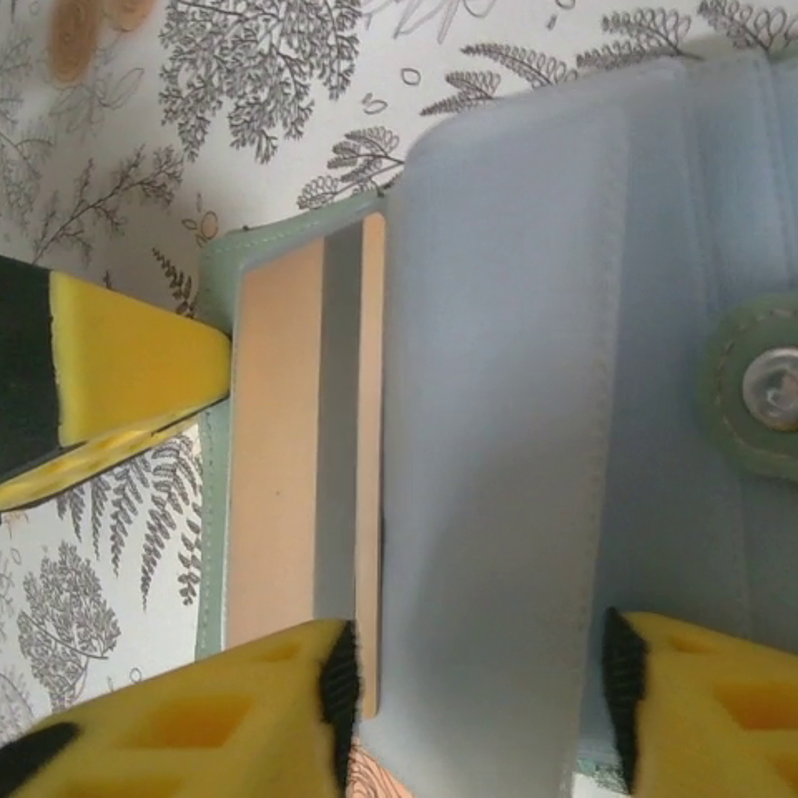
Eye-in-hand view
moving the orange-tan card near 276,449 right: does that increase its distance from the gripper?
Options: No | Yes
Answer: No
Which side of the gripper jaws is the metal snap stud near 788,391 on in the image, right or left?
Options: right | left
Answer: right
Compared with the orange-tan card near 276,449, is the metal snap stud near 788,391 farther from the camera or closer to it?
Options: closer | farther
Answer: closer
Should the gripper move up or down in the image if it needs to get away from the metal snap stud near 788,391?
Options: down | up
Answer: down
